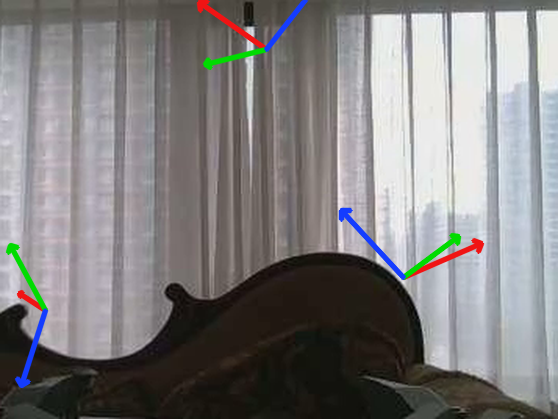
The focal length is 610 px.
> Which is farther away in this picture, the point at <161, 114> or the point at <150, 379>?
the point at <161, 114>
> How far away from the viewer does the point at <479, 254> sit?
I'd estimate 270 centimeters.
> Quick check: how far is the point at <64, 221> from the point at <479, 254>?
Close to 178 centimeters.
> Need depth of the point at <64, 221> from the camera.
260 centimeters from the camera.
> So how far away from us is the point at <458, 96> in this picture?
The depth is 279 centimeters.
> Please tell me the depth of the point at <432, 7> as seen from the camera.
I'd estimate 283 centimeters.
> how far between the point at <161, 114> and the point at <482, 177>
Around 140 centimeters.
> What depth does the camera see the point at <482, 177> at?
Its depth is about 275 centimeters.
